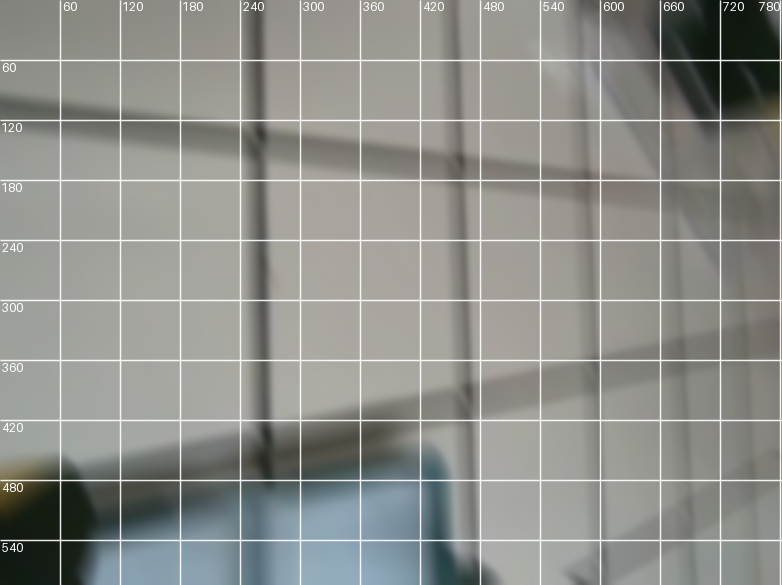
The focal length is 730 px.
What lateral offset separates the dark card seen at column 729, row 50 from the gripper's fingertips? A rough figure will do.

Right 0.16 metres

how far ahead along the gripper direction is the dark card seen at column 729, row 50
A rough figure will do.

About 0.33 metres

